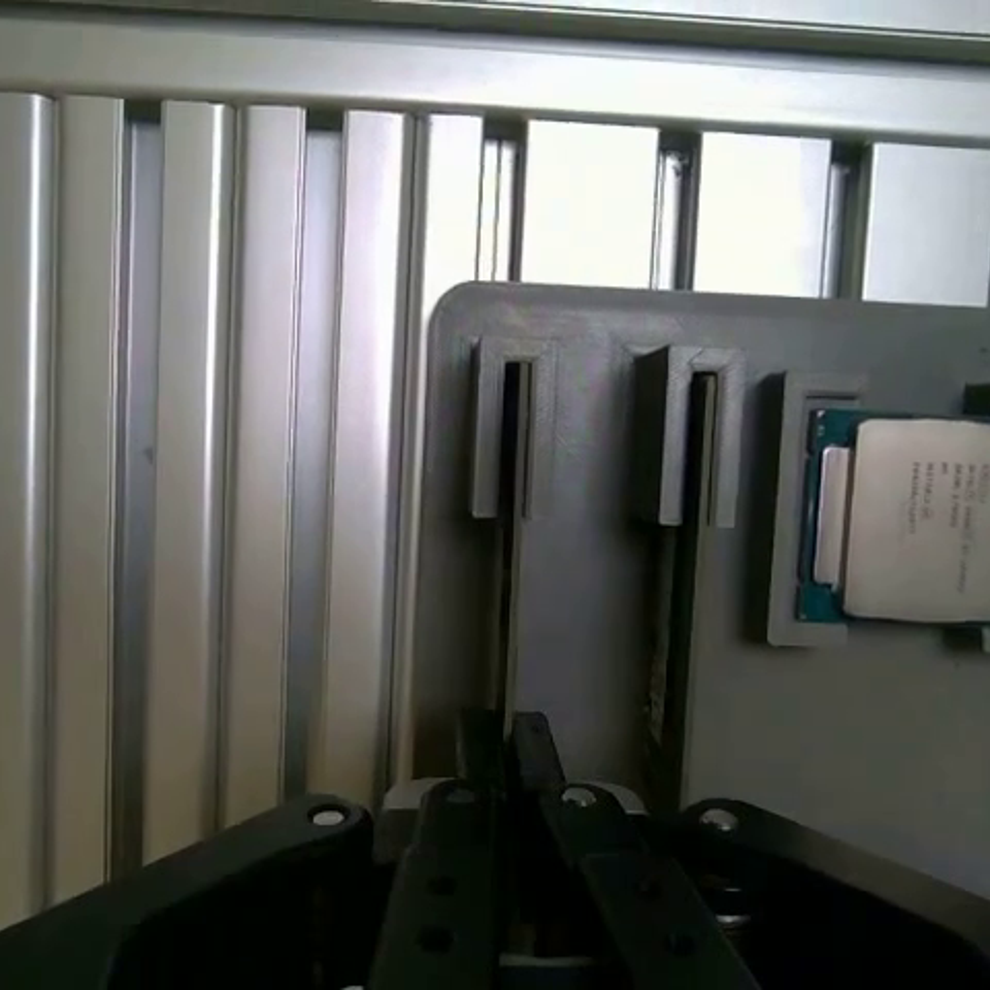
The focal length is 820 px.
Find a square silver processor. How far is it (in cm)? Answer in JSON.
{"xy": [939, 485], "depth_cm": 16.6}
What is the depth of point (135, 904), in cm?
8.3
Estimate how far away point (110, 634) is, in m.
0.184
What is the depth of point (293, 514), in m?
0.186
